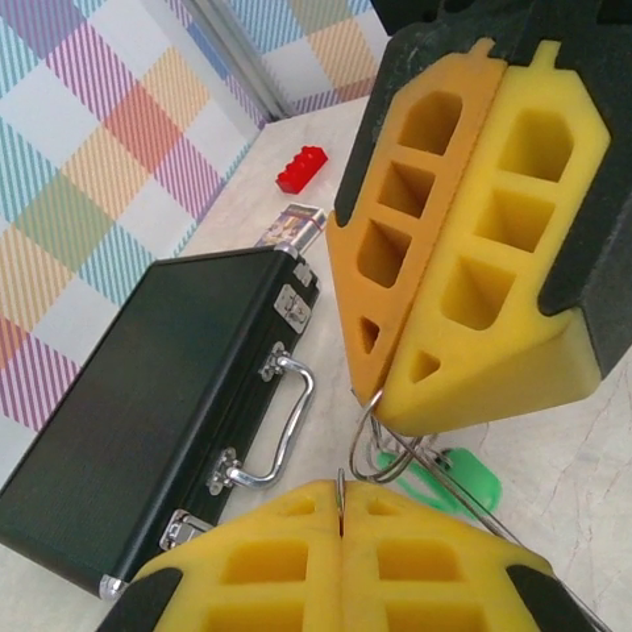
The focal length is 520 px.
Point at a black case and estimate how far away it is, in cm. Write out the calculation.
Pixel: (170, 391)
Opposite edges: (61, 576), (280, 247)
Apparent size = √((280 − 61)² + (576 − 247)²) = 395 px
Real size ≈ 29.2 cm
Depth = focal length × real size ÷ apparent size = 520 × 29.2 ÷ 395 = 38.4 cm
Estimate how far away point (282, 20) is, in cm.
75.0
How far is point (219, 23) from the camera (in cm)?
76.0
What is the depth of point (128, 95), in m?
0.680
